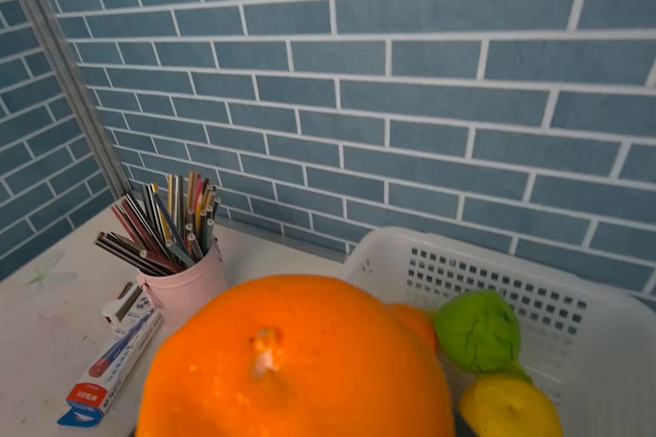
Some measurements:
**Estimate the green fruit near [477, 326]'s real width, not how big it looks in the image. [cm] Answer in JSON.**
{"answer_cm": 6.9}

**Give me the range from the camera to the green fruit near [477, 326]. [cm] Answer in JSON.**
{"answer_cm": 31.2}

